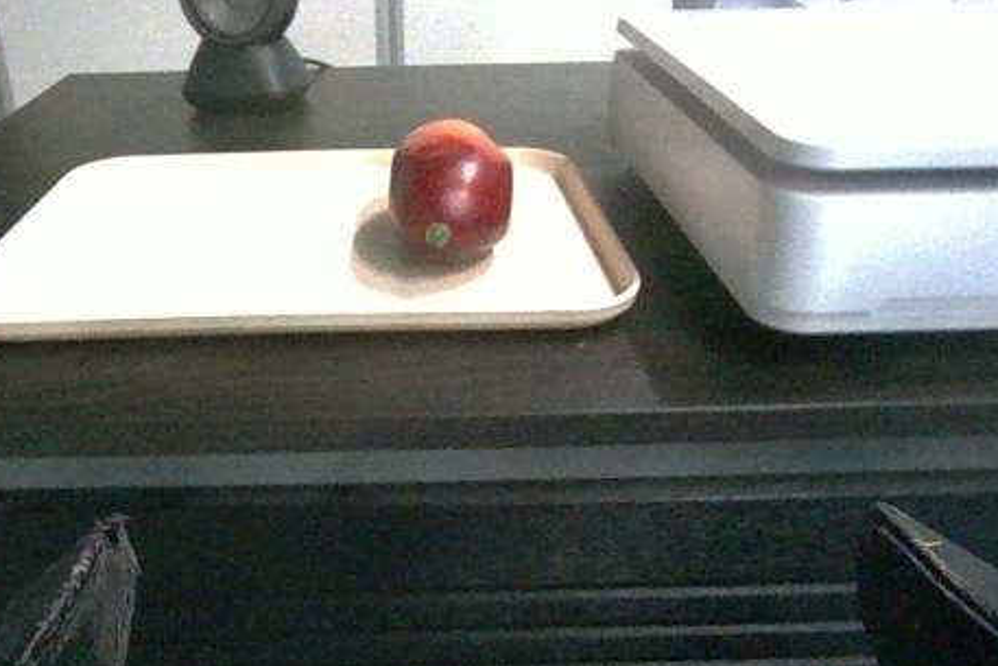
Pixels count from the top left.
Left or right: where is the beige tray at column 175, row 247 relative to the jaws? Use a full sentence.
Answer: Relative to the end effector, the beige tray at column 175, row 247 falls on the left.
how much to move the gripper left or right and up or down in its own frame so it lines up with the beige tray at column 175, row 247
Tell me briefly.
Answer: The gripper should go 0.13 metres left and 0.11 metres down.
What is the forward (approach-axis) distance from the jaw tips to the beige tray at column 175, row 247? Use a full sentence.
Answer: Along the gripper's pointing direction, the beige tray at column 175, row 247 lies ahead of the fingertips by 0.35 metres.
